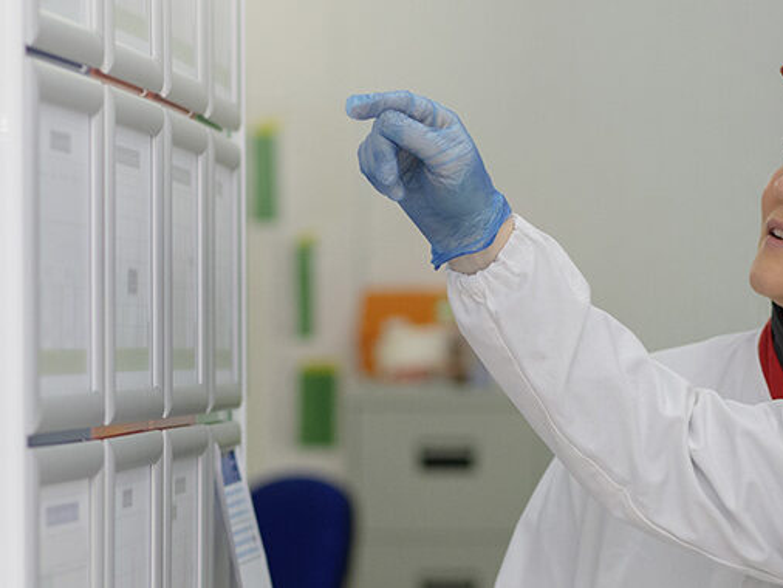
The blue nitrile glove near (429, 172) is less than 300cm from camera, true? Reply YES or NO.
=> YES
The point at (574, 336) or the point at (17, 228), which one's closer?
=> Of the point at (17, 228) and the point at (574, 336), the camera is closer to the point at (17, 228).
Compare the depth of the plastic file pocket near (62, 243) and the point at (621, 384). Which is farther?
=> Of the plastic file pocket near (62, 243) and the point at (621, 384), the one sitting further away is the point at (621, 384).
